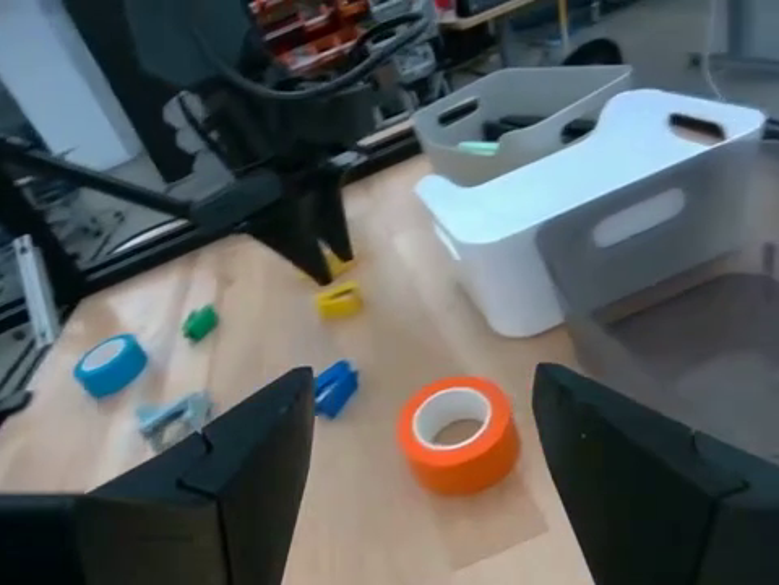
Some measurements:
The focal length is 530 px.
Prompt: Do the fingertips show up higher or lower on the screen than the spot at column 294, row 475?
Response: higher

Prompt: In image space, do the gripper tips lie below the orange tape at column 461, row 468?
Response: no

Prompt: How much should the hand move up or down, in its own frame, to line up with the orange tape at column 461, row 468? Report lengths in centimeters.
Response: 11.3 cm down

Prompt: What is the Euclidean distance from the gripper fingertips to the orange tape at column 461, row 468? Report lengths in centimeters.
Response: 16.4 cm

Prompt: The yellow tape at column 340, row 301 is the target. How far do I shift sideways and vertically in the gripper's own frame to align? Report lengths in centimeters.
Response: 3.8 cm left, then 10.4 cm down

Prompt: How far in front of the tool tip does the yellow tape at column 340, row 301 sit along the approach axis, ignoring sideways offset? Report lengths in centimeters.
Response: 31.6 cm

